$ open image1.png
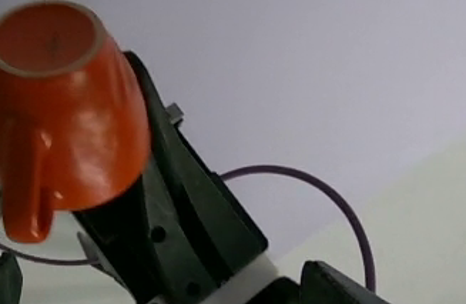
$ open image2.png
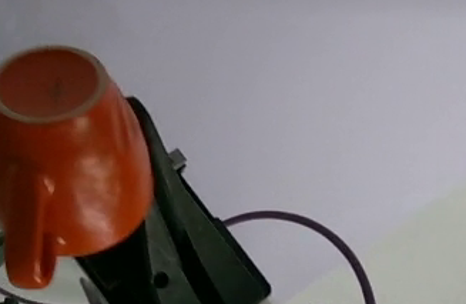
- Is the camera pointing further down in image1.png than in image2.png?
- yes
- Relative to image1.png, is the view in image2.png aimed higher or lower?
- higher
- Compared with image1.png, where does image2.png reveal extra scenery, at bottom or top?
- top
